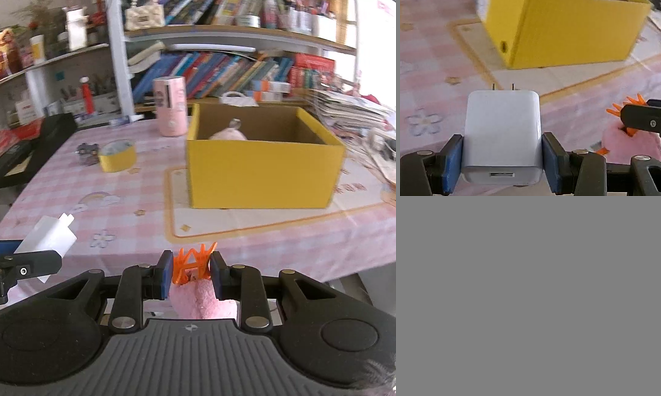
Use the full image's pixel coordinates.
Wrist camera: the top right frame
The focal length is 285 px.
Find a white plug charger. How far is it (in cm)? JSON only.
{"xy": [503, 136], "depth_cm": 13.5}
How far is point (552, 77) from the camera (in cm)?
40.2
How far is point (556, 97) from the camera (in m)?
0.37
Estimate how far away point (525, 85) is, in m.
0.38
